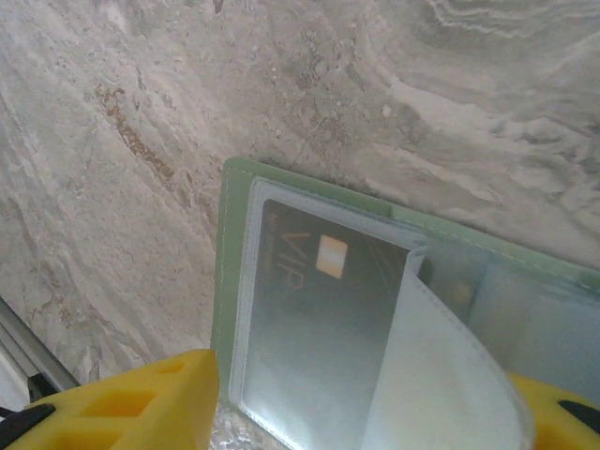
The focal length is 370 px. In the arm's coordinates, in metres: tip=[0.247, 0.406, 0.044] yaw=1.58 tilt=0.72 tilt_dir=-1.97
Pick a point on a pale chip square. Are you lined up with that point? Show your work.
Pale chip square: pixel (332, 248)
Going straight down, the gripper lands at: (352, 330)
Gap right in the picture: about -0.007 m
Gap up in the picture: about 0.025 m
Picture right, in the arm's axes = (cos(yaw), sin(yaw)) = (cos(1.58), sin(1.58)) = (-0.009, 1.000)
Picture up, in the arm's axes = (-sin(yaw), cos(yaw)) = (-1.000, -0.009)
Move = gap right * picture right + gap up * picture up = -0.007 * (-0.009, 1.000) + 0.025 * (-1.000, -0.009) = (-0.025, -0.007) m
New position = tip + move = (0.247, 0.406) + (-0.025, -0.007) = (0.222, 0.399) m
Distance to move = sqrt((-0.025)^2 + (-0.007)^2) = 0.026 m
Lined up (within 0.02 m)? 0.026 >= 0.02, so no
